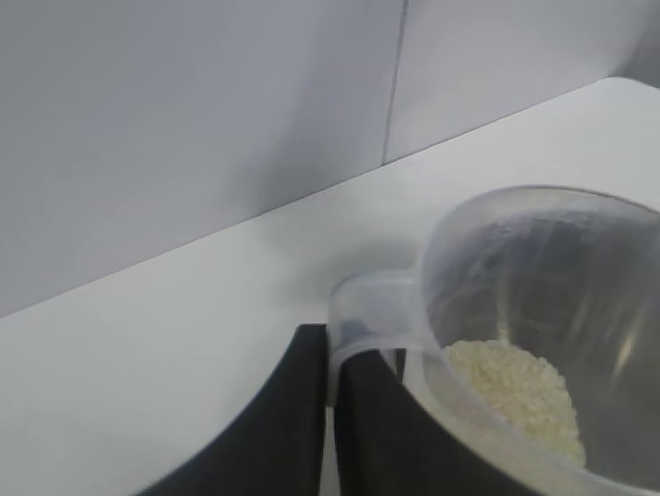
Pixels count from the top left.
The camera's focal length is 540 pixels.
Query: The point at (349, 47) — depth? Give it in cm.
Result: around 40.0 cm
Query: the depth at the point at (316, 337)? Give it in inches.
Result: around 4.3 in
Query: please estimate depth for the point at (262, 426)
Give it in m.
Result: around 0.079 m
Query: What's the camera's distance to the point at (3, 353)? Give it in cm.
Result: around 36.5 cm
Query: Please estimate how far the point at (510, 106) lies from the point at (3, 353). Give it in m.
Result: around 0.510 m
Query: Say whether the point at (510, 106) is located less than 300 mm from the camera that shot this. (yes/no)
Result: no
